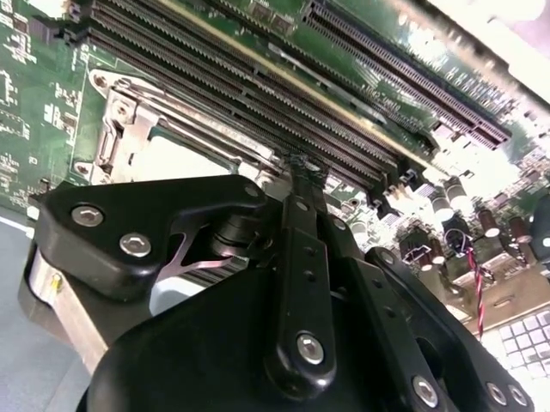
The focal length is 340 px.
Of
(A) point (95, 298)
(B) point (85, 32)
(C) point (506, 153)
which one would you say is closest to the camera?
(A) point (95, 298)

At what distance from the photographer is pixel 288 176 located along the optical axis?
147 mm

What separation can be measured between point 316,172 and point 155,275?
10.0 centimetres

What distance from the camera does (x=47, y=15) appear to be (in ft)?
0.352

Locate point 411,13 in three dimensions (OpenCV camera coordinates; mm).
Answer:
(45, -62, 110)

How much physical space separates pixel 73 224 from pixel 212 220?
0.132 feet

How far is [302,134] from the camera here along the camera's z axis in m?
0.143

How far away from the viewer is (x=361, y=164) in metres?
0.149

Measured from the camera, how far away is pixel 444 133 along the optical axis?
0.446 ft

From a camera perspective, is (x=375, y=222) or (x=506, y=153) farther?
(x=375, y=222)

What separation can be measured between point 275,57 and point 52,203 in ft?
0.285

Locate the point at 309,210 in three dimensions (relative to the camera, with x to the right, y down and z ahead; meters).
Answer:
(0.013, 0.002, 0.119)

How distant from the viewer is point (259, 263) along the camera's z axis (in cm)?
10.6

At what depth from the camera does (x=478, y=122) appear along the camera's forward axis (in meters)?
0.122

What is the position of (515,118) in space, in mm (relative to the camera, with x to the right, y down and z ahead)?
(93, -33, 130)

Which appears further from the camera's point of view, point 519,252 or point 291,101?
point 519,252

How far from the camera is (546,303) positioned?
0.148 m

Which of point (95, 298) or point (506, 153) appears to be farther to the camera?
point (506, 153)

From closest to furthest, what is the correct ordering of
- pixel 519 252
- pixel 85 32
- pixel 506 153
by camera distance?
pixel 85 32
pixel 506 153
pixel 519 252

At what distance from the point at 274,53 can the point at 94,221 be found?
8.4 cm

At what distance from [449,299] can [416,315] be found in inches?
3.57

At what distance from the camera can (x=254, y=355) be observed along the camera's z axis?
64 mm

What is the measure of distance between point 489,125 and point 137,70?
0.444ft
